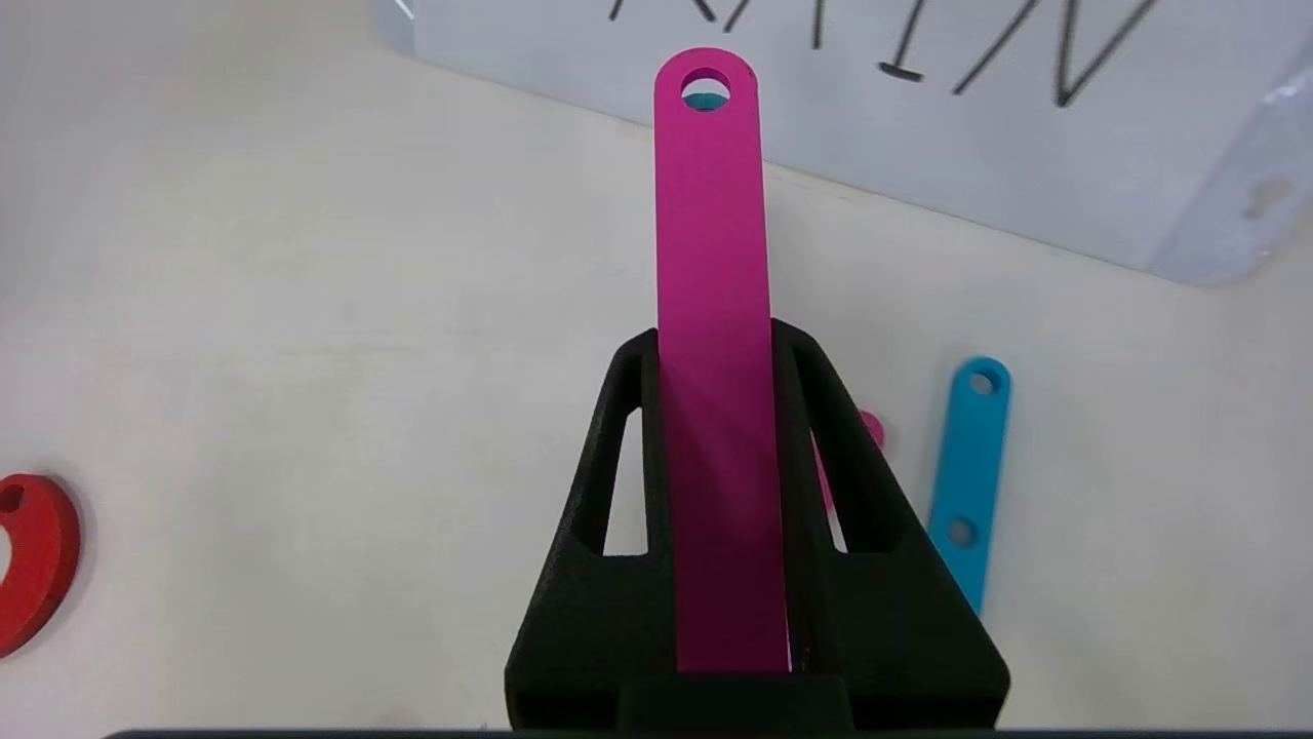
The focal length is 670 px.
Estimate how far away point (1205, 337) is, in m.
0.227
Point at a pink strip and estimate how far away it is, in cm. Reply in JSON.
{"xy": [713, 280], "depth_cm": 12.4}
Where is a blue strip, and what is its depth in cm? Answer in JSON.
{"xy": [982, 381], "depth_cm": 22.6}
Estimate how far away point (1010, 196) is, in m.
0.235
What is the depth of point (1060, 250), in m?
0.240
